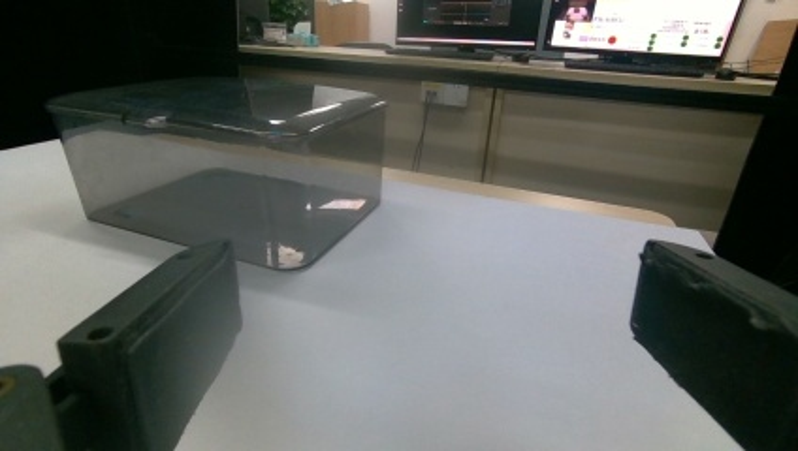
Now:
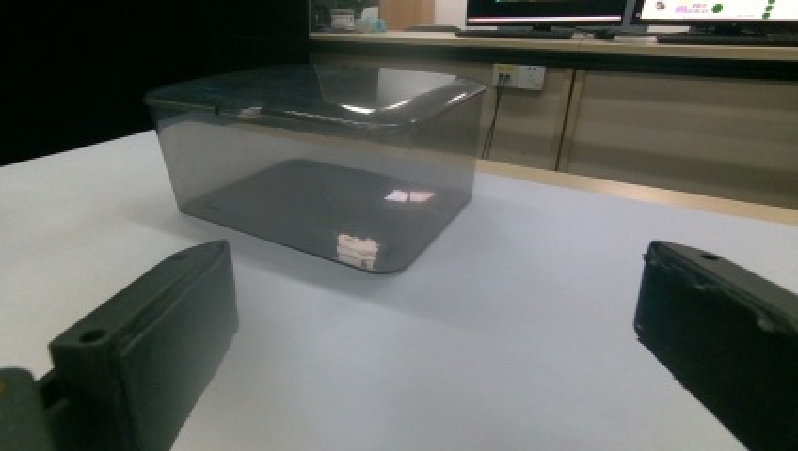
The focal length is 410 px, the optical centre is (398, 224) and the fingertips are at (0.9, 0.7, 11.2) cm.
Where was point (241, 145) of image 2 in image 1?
[152, 154]
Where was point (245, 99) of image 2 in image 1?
[153, 108]
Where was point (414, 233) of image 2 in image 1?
[320, 234]
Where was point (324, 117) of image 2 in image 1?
[226, 126]
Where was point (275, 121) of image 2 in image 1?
[185, 130]
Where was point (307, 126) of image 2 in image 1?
[212, 135]
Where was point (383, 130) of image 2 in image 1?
[281, 139]
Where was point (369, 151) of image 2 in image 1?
[269, 158]
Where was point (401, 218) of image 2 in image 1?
[305, 220]
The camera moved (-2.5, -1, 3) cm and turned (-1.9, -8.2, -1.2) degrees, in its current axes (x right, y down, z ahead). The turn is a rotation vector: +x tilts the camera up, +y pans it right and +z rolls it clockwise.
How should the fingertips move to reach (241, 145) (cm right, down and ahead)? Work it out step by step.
Same point in image 1: (152, 154)
Lens distortion: small, but there's too little parallax to triangulate reliably
Depth by eye ≈ 28.0 cm
Right of the camera = (x - centre x) × depth / focal length = (241 - 398) × 28.0 / 410 = -10.7 cm
Down from the camera = (y - centre y) × depth / focal length = (145 - 224) × 28.0 / 410 = -5.4 cm
From the fingertips = (right, down, depth) - fingertips = (-10.7, -5.4, 28.0) - (0.9, 0.7, 11.2) = (-11.6, -6.1, 16.8) cm
Would the fingertips close on that exact spot? no
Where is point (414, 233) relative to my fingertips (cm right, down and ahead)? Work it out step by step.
Same point in image 1: (320, 234)
Lens distortion: small
Without the rotation = (320, 234) rotated by (1.9, 8.2, 1.2) degrees = (380, 219)
Parallax in x = 380 - 414 = -34 px
Pixels from centre = 380 - 398 = -18 px
Depth = (focal length × move right - pixels from centre × move ahead) / parallax = (410 × (-2.5) - (-18) × 3) / (-34) = (-1025 - (-54)) / (-34) = -971 / (-34) = 28.6 cm
Right of the camera = (x - centre x) × depth / focal length = (414 - 398) × 28.6 / 410 = 1.1 cm
Down from the camera = (y - centre y) × depth / focal length = (233 - 224) × 28.6 / 410 = 0.6 cm
From the fingertips = (right, down, depth) - fingertips = (1.1, 0.6, 28.6) - (0.9, 0.7, 11.2) = (0.2, -0.1, 17.4) cm
Would the fingertips close on that exact spot? no
